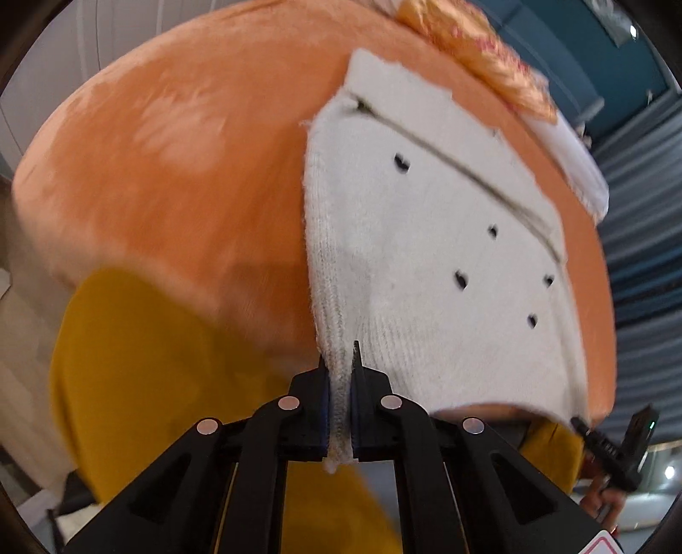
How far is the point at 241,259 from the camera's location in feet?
0.547

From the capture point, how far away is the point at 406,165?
0.229m

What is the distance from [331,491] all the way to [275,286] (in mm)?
155

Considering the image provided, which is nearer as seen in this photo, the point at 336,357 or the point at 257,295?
the point at 336,357

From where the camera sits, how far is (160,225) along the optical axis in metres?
0.146

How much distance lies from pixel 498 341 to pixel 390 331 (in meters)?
0.135

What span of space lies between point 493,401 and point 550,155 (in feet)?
3.571

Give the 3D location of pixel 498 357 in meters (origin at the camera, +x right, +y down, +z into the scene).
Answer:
(0.148, 0.069, 0.216)

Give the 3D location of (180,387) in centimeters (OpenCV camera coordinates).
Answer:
(-10.0, 6.2, 13.0)

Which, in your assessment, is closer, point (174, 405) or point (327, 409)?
point (327, 409)

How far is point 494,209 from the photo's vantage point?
291 mm

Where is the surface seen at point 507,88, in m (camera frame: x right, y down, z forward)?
(0.590, -0.708, 0.608)

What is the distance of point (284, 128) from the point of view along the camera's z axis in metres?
0.210

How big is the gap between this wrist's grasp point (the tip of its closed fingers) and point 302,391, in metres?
0.048

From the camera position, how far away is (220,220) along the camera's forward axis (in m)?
0.166

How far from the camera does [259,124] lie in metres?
0.199

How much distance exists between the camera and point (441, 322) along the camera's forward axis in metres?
0.192

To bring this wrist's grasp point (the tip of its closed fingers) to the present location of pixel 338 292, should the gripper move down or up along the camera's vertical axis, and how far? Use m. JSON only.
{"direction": "up", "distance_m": 0.031}

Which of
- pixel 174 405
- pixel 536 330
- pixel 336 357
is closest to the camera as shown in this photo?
pixel 336 357

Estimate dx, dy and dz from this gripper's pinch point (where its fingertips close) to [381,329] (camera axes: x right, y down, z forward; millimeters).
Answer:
(24, -7, 32)

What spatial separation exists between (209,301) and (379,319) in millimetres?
109

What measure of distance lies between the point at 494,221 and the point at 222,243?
0.295 m

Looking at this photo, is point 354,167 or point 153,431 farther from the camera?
point 354,167

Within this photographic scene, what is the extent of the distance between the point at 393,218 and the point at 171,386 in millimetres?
196

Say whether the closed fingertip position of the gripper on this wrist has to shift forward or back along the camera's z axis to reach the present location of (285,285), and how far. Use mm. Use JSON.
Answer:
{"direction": "forward", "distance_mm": 45}

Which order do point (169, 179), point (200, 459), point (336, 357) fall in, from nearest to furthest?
point (200, 459), point (336, 357), point (169, 179)

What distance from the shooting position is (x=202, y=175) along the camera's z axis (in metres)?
0.166
